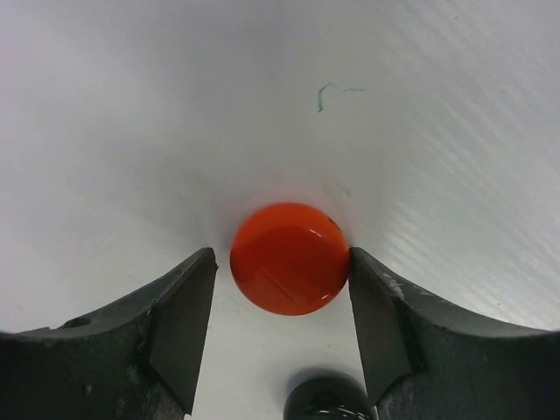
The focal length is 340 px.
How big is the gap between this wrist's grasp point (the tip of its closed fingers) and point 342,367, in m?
0.08

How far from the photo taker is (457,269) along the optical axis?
0.480 feet

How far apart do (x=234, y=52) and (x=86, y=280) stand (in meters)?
0.13

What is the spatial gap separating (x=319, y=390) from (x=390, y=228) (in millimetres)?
92

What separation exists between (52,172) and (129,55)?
0.210 feet

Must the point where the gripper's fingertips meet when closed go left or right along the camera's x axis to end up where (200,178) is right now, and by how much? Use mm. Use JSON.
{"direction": "left", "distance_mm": 32}

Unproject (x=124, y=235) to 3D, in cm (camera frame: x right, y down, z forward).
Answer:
(-7.4, 1.2, 15.6)

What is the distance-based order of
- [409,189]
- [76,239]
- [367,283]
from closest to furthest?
[367,283] → [409,189] → [76,239]

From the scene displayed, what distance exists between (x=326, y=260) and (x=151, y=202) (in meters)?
0.08

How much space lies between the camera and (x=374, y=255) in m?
0.15

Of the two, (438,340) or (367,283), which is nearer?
(438,340)

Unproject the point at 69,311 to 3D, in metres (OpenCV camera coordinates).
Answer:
(-0.115, 0.055, 0.180)

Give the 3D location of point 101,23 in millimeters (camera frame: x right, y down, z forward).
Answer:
(-65, -66, 120)

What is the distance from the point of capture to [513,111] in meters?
0.12

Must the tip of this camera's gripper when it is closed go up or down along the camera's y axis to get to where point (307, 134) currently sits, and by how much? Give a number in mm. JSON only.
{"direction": "up", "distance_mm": 47}

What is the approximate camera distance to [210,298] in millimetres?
141

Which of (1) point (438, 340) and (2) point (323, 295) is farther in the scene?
(2) point (323, 295)

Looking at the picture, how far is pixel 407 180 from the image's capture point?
0.13 m

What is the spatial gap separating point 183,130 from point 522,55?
0.12 meters

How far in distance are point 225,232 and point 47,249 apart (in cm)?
9.1

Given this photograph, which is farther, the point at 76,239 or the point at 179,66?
the point at 76,239

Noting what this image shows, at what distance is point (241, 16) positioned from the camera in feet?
0.38

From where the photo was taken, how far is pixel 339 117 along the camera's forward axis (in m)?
0.12

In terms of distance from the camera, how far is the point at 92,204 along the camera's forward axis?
151 mm

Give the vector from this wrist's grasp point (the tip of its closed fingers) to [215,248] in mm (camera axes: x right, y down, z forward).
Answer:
(-29, -1, 5)

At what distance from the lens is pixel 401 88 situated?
0.12 m

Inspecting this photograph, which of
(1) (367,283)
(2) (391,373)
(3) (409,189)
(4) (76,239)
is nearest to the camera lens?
(2) (391,373)
